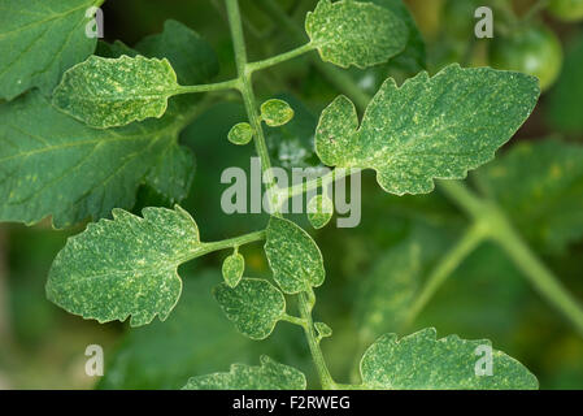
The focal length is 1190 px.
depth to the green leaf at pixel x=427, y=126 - 33.1 cm
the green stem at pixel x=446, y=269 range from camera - 46.5 cm
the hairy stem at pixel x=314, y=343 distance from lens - 32.6 cm
